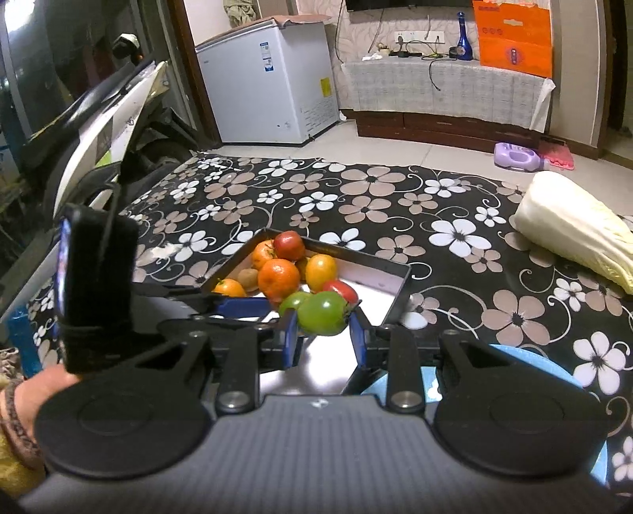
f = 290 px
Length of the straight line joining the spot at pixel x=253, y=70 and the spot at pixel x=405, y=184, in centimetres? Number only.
167.6
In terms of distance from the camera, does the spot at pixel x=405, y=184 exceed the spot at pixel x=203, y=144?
no
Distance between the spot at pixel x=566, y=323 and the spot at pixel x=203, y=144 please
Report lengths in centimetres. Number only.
159.4
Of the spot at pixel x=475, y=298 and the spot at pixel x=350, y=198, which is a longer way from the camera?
spot at pixel x=350, y=198
